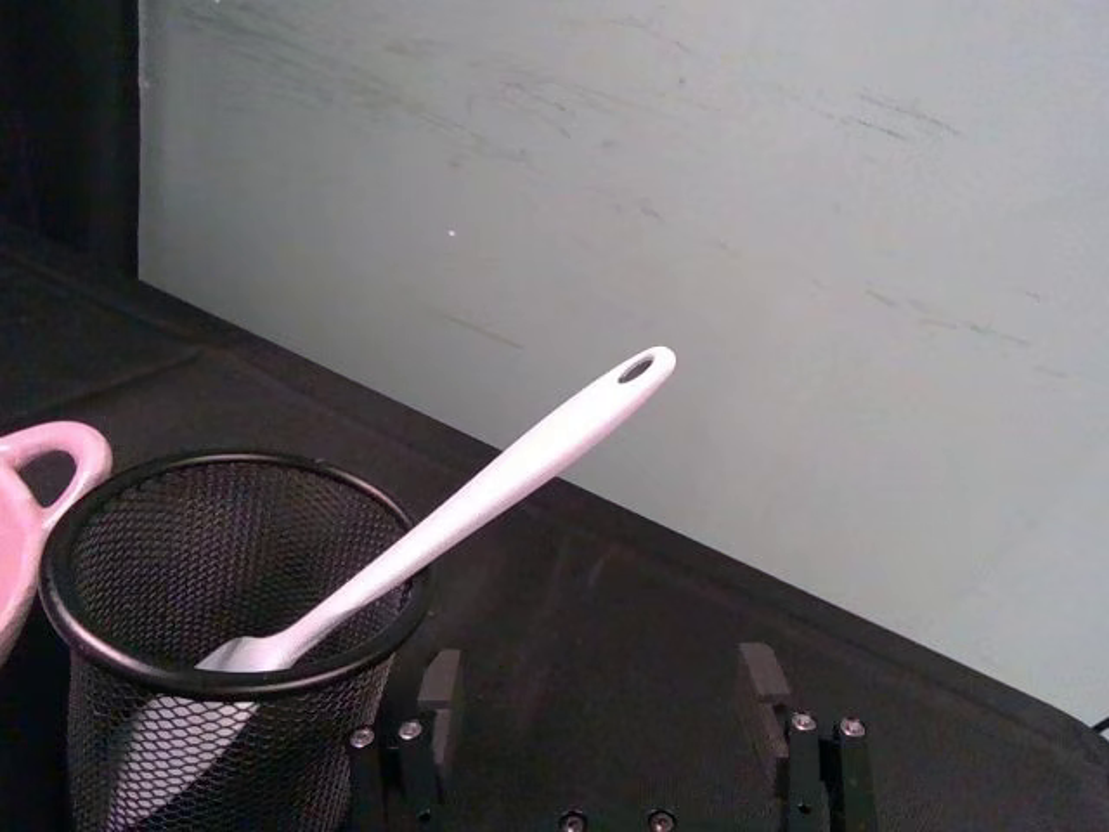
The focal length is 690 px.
Looking at the picture, what's the actual width of the handle at pixel 586,416? No need to be exact. Say it as you would aloud.
Answer:
One centimetre.
What is the maximum extent of the handle at pixel 586,416? No need to be exact. Say it as you would aloud.
Answer:
Thirteen centimetres.
How far away does the handle at pixel 586,416 sit from the point where this was shot? No need to be exact. Say it as you would aloud.
Answer:
Eighteen centimetres.
What depth would a depth sensor at the camera report for the spoon at pixel 194,737? No need to be exact. Say it as you would aloud.
Answer:
Fifteen centimetres.
